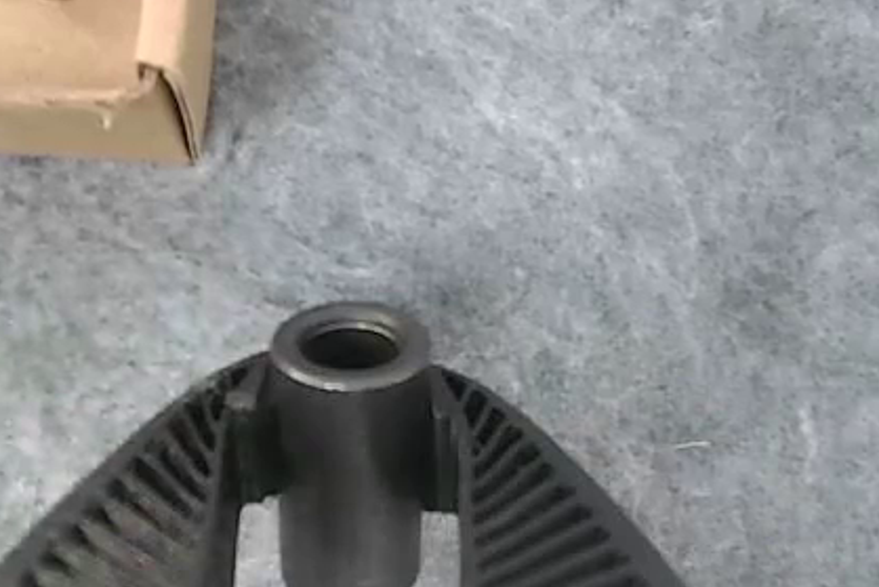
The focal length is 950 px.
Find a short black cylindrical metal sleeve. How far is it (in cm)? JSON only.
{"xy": [345, 386], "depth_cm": 11.1}
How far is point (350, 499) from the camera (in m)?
0.118
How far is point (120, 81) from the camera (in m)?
0.163
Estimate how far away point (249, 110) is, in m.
0.164
